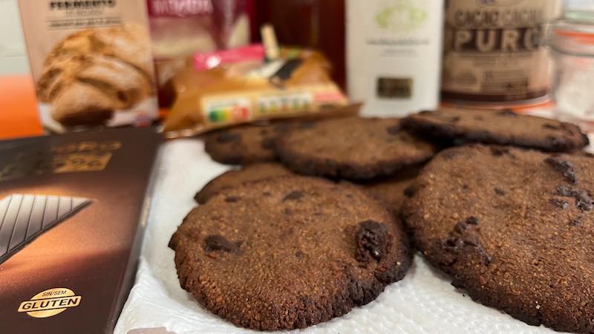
Which has the larger depth value, the chocolate chunk located at x=370, y=241 or the spot at pixel x=79, y=174?
Answer: The spot at pixel x=79, y=174 is more distant.
Compute the depth of the chocolate cookie located at x=289, y=252 in camera coordinates. A rough figure will do.
Answer: Around 27 cm.
distance the chocolate cookie located at x=289, y=252 and the chocolate chunk located at x=370, y=241
A rough figure will do.
Answer: About 3 cm apart.
Quick sanity check: the spot at pixel x=241, y=251 more than 70 cm out from the camera?
Answer: Nope.
